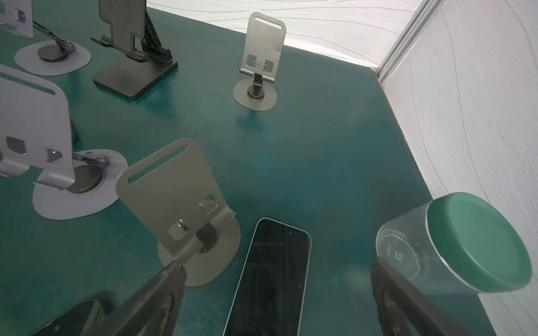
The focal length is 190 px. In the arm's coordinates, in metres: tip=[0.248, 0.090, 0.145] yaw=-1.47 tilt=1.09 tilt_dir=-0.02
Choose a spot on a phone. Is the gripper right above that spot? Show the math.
Phone: pixel (266, 309)
Spot straight below the gripper: (247, 287)
Gap right in the picture ≈ 0.020 m
Gap up in the picture ≈ -0.018 m
Picture right, in the arm's axes = (cos(yaw), sin(yaw)) = (cos(-1.47), sin(-1.47)) = (0.101, -0.995)
Picture up, in the arm's axes = (-sin(yaw), cos(yaw)) = (0.995, 0.101)
Move = gap right · picture right + gap up · picture up = 0.020 · (0.101, -0.995) + (-0.018) · (0.995, 0.101) = (-0.016, -0.022) m
New position = tip + move = (0.248, 0.090) + (-0.016, -0.022) = (0.232, 0.068) m
Length of the move = √((-0.016)² + (-0.022)²) = 0.027 m
Lined up (within 0.02 m)? 0.027 ≥ 0.02, so no
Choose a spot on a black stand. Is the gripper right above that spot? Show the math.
Black stand: pixel (131, 76)
Spot straight below the gripper: (247, 287)
Gap right in the picture ≈ -0.213 m
Gap up in the picture ≈ 0.273 m
Picture right, in the arm's axes = (cos(yaw), sin(yaw)) = (cos(-1.47), sin(-1.47)) = (0.101, -0.995)
Picture up, in the arm's axes = (-sin(yaw), cos(yaw)) = (0.995, 0.101)
Move = gap right · picture right + gap up · picture up = -0.213 · (0.101, -0.995) + 0.273 · (0.995, 0.101) = (0.250, 0.240) m
New position = tip + move = (0.248, 0.090) + (0.250, 0.240) = (0.498, 0.330) m
Length of the move = √(0.250² + 0.240²) = 0.347 m
Lined up (within 0.02 m)? 0.347 ≥ 0.02, so no
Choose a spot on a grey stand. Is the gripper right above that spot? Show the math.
Grey stand: pixel (172, 196)
Spot straight below the gripper: (247, 287)
Gap right in the picture ≈ -0.070 m
Gap up in the picture ≈ 0.049 m
Picture right, in the arm's axes = (cos(yaw), sin(yaw)) = (cos(-1.47), sin(-1.47)) = (0.101, -0.995)
Picture up, in the arm's axes = (-sin(yaw), cos(yaw)) = (0.995, 0.101)
Move = gap right · picture right + gap up · picture up = -0.070 · (0.101, -0.995) + 0.049 · (0.995, 0.101) = (0.042, 0.075) m
New position = tip + move = (0.248, 0.090) + (0.042, 0.075) = (0.290, 0.165) m
Length of the move = √(0.042² + 0.075²) = 0.086 m
Lined up (within 0.02 m)? 0.086 ≥ 0.02, so no
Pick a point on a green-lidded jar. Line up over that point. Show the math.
Green-lidded jar: pixel (454, 246)
Spot straight below the gripper: (247, 287)
Gap right in the picture ≈ 0.167 m
Gap up in the picture ≈ 0.024 m
Picture right, in the arm's axes = (cos(yaw), sin(yaw)) = (cos(-1.47), sin(-1.47)) = (0.101, -0.995)
Picture up, in the arm's axes = (-sin(yaw), cos(yaw)) = (0.995, 0.101)
Move = gap right · picture right + gap up · picture up = 0.167 · (0.101, -0.995) + 0.024 · (0.995, 0.101) = (0.041, -0.164) m
New position = tip + move = (0.248, 0.090) + (0.041, -0.164) = (0.289, -0.074) m
Length of the move = √(0.041² + (-0.164)²) = 0.169 m
Lined up before moving (within 0.02 m)? 0.169 ≥ 0.02, so no
